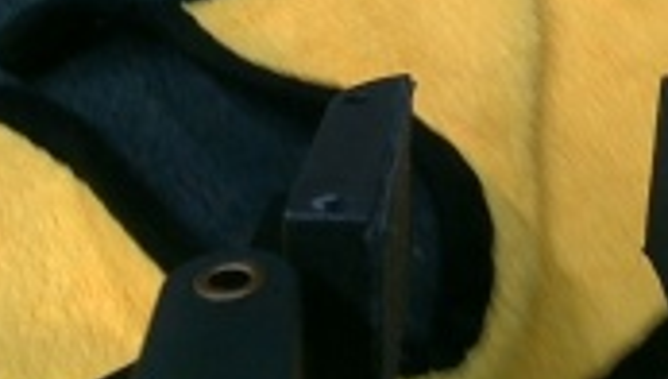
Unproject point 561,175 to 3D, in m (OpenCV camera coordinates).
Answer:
(0.050, -0.003, 0.179)

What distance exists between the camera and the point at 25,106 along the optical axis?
207 millimetres

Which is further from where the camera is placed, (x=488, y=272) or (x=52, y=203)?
(x=52, y=203)

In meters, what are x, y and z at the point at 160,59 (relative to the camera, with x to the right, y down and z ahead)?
(-0.041, -0.032, 0.208)

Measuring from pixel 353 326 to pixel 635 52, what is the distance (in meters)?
0.141

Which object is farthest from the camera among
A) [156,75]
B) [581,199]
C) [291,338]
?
[156,75]

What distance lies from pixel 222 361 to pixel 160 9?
0.159 metres

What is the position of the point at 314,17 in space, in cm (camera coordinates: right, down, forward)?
(-0.4, -4.3, 20.8)

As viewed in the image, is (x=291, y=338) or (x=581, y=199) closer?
(x=291, y=338)

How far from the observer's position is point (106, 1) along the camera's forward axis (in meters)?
0.213

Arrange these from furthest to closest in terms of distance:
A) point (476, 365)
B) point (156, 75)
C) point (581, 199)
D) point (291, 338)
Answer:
point (156, 75) > point (581, 199) > point (476, 365) > point (291, 338)

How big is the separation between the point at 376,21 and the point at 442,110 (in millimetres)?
34

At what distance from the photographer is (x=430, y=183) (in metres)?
0.167

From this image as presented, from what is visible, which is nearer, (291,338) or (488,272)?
(291,338)

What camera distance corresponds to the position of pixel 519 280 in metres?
0.160

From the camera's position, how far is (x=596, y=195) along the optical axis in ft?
0.575

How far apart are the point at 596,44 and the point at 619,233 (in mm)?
52

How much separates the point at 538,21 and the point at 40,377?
0.425ft

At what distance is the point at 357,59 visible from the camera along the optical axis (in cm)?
19.8

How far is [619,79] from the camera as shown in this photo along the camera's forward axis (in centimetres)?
18.9

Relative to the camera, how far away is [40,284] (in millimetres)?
182

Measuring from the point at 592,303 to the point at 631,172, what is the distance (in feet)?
0.105

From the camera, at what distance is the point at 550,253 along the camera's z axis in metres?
0.170
